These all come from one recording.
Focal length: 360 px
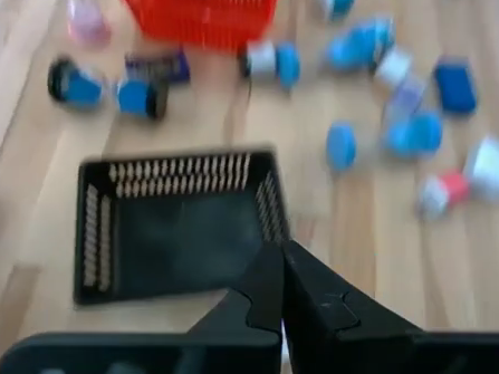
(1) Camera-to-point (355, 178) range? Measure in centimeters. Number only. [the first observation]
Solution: 35.7
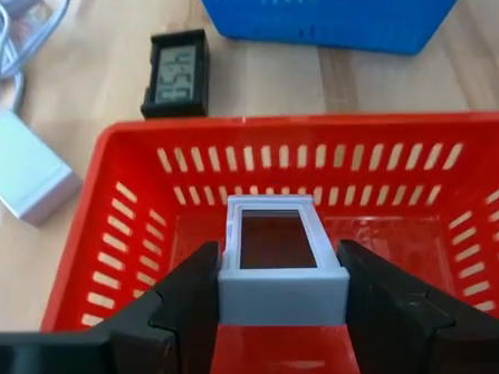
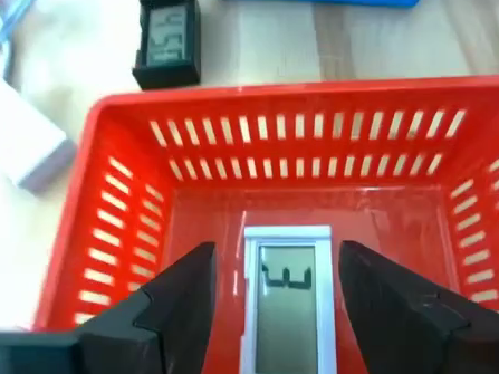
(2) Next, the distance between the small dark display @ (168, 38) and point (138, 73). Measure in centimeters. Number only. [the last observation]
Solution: 2.8
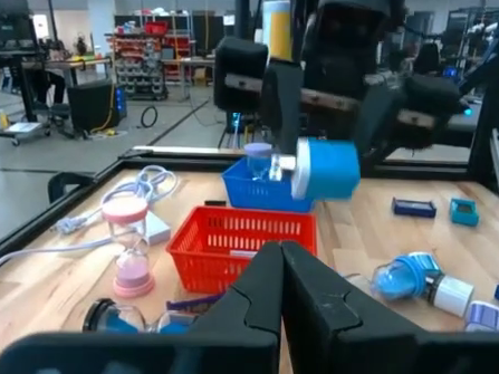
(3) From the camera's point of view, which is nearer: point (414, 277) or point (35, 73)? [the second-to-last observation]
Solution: point (414, 277)
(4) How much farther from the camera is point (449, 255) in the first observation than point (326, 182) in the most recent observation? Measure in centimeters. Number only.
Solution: 10.7
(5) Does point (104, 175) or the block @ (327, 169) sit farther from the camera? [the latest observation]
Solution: point (104, 175)
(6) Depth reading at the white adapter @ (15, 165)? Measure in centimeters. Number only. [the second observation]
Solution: 18.5
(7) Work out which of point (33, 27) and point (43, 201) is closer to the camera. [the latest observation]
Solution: point (43, 201)
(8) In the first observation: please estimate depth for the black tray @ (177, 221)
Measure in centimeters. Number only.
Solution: 31.9
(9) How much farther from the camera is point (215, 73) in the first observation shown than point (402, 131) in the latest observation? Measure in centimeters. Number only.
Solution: 10.3
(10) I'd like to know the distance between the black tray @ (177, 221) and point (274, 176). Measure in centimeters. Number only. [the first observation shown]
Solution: 9.8
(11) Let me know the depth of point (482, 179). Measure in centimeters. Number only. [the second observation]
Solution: 13.4
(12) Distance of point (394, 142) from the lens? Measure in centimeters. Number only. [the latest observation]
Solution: 29.5
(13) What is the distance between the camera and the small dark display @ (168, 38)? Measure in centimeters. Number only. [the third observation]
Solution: 20.4
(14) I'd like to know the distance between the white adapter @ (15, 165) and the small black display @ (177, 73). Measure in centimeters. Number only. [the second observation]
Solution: 9.9
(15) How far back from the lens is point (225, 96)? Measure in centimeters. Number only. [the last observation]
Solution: 29.6
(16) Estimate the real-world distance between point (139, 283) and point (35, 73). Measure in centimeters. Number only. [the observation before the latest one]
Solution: 16.2
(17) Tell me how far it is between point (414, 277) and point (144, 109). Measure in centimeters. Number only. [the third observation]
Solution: 10.3
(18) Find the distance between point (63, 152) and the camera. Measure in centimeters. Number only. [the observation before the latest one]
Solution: 18.5
